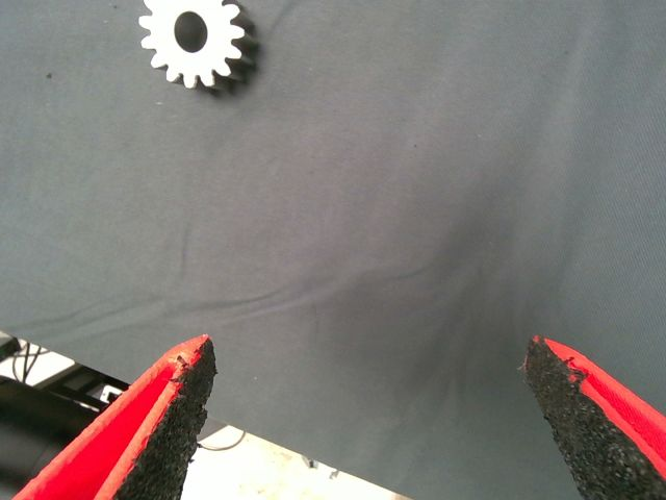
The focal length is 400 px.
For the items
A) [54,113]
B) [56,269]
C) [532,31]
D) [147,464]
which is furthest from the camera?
[56,269]

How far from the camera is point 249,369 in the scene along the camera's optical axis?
226 mm

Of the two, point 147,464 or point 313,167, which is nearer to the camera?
point 147,464

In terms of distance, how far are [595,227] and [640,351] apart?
7.3 centimetres

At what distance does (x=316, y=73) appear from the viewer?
0.180 m

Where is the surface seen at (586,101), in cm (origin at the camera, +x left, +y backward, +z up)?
(-11.0, -17.4, 6.9)

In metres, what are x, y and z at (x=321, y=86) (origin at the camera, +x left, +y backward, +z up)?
(0.007, -0.181, 0.077)

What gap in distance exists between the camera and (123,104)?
19.0cm

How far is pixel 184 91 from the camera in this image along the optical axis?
0.609 ft

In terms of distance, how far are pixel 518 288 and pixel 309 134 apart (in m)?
0.127

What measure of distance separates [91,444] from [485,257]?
0.584 ft

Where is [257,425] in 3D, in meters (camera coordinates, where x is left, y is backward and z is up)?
(0.046, -0.236, -0.099)

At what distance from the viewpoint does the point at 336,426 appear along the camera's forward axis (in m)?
0.232

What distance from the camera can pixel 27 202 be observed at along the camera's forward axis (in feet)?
0.681

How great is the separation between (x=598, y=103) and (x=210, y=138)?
0.176 m

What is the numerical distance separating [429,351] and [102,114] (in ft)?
0.665

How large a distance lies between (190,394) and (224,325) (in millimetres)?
142

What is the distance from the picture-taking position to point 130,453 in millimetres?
62

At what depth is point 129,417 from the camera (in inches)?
2.68

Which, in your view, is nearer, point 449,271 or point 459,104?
point 459,104

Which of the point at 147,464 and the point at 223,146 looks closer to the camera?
the point at 147,464

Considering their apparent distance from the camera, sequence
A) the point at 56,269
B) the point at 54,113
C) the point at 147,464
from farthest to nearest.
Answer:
the point at 56,269, the point at 54,113, the point at 147,464

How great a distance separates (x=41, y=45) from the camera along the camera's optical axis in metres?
0.185
